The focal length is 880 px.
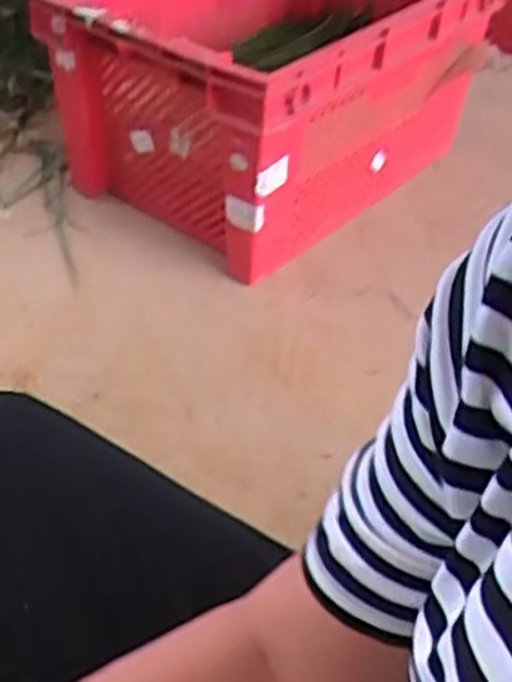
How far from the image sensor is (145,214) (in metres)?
1.314

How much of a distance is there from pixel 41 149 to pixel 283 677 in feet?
3.904

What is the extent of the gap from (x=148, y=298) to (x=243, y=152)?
0.240 metres

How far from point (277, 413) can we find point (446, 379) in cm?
77.0

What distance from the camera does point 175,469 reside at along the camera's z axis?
0.965 meters

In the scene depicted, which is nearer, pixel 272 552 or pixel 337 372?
pixel 272 552

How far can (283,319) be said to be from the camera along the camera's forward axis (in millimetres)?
1159

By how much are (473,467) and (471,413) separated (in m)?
0.017

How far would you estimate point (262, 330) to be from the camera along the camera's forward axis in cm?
114.5

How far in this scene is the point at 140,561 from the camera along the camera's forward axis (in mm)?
536

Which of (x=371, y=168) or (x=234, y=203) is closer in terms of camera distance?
(x=234, y=203)

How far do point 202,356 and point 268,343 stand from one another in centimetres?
8.8

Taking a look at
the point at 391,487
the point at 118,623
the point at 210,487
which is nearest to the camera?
the point at 391,487

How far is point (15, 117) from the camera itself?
4.897ft

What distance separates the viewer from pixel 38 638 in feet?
1.655

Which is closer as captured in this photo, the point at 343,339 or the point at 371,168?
the point at 343,339

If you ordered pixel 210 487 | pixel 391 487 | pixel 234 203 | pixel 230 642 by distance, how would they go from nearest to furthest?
1. pixel 391 487
2. pixel 230 642
3. pixel 210 487
4. pixel 234 203

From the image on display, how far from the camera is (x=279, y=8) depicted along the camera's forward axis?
1496 millimetres

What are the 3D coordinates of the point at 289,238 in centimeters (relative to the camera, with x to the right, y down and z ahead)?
(4.6, -14.0, 122.1)

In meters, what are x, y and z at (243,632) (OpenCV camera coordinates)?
(-0.006, 0.132, 0.393)

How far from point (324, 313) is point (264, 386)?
148 millimetres

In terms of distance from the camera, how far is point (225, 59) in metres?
1.030

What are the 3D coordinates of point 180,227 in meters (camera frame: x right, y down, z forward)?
(-0.110, -0.165, 1.289)
